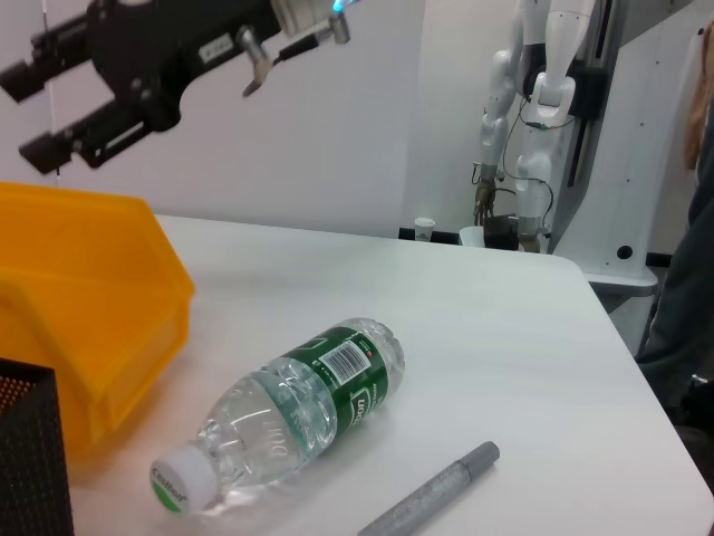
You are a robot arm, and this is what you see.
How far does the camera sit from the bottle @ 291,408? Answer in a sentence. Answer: The camera sees the bottle @ 291,408 at a depth of 36.2 centimeters.
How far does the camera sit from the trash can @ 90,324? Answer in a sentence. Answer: The camera sees the trash can @ 90,324 at a depth of 47.5 centimeters.
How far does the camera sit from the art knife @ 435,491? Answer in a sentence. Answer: The camera sees the art knife @ 435,491 at a depth of 36.7 centimeters.
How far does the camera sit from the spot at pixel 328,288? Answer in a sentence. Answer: The camera sees the spot at pixel 328,288 at a depth of 63.2 centimeters.
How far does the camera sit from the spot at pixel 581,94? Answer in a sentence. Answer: The camera sees the spot at pixel 581,94 at a depth of 190.8 centimeters.
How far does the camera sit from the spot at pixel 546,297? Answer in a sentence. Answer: The camera sees the spot at pixel 546,297 at a depth of 65.1 centimeters.
